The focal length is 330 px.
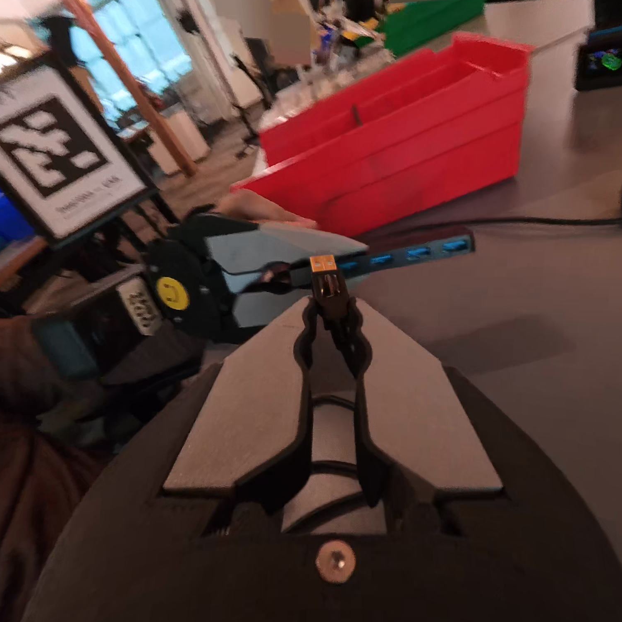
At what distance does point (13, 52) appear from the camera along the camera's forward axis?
67.99 inches

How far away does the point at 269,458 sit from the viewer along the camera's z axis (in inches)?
2.66

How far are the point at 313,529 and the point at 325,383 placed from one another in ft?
0.320

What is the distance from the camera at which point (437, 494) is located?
0.059m

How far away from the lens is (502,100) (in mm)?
284

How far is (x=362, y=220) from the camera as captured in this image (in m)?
0.363

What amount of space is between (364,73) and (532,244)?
106.3 cm

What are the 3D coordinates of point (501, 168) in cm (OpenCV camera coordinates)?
(18.9, -13.9, 32.5)

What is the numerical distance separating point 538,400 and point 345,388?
0.391 ft

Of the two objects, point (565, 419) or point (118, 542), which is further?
point (565, 419)

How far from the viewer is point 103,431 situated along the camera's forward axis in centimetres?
67.5

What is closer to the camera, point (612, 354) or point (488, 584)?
point (488, 584)

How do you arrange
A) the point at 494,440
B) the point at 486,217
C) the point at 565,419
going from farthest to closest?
the point at 486,217 > the point at 565,419 > the point at 494,440

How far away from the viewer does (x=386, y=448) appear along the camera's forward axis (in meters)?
0.069

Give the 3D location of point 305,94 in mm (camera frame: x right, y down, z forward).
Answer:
(-15, -790, 1285)

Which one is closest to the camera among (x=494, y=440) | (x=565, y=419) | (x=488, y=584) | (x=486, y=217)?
(x=488, y=584)

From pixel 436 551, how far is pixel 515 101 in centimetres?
35.7

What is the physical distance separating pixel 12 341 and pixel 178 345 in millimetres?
164

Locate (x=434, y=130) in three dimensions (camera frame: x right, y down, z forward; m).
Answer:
(0.112, -0.159, 0.301)

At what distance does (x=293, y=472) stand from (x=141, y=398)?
47.9 cm

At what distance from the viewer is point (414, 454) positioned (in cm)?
6.7

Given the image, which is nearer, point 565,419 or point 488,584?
point 488,584

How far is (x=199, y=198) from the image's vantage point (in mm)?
4233
